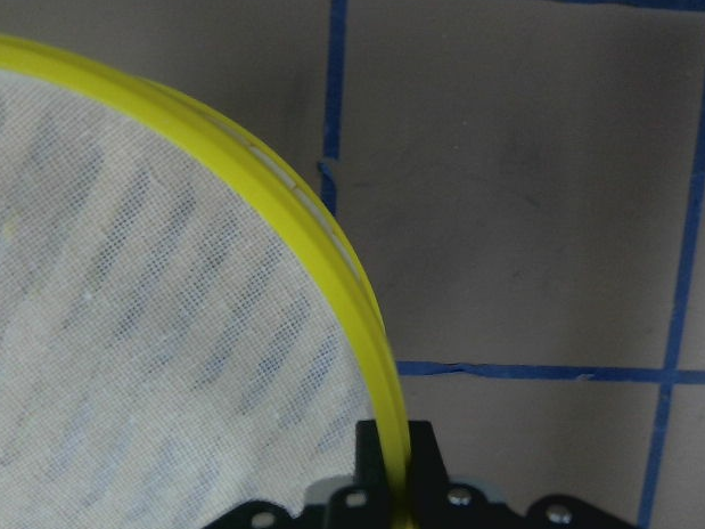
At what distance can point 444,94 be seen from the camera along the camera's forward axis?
0.32m

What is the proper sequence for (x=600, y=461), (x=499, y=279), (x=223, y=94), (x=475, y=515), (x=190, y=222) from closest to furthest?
(x=475, y=515), (x=190, y=222), (x=223, y=94), (x=499, y=279), (x=600, y=461)

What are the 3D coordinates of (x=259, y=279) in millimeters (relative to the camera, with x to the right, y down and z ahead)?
(-27, 4, 154)

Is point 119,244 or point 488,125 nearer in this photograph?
point 119,244

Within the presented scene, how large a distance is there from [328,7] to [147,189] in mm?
213

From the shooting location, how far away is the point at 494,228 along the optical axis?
0.34m

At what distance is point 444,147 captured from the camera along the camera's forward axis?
32.9 centimetres

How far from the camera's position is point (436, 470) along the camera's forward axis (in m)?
0.13

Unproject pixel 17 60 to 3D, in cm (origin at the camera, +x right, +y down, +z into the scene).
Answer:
(-7.1, -4.3, 11.2)

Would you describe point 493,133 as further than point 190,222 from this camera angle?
Yes

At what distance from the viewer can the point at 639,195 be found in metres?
0.34

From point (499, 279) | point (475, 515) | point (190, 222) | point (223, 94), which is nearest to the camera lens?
point (475, 515)

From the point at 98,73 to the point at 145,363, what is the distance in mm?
93

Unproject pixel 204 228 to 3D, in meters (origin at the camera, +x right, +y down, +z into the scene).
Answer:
(-0.042, -0.010, 0.152)

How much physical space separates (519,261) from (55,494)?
0.913 feet

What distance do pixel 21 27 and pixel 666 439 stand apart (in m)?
0.49

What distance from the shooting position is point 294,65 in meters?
0.32

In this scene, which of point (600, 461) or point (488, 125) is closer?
point (488, 125)

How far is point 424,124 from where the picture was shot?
0.33 meters

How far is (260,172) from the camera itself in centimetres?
11.6

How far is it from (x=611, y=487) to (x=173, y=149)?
0.38 metres

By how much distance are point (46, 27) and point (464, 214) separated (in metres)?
0.27

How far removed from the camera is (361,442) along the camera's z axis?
144mm
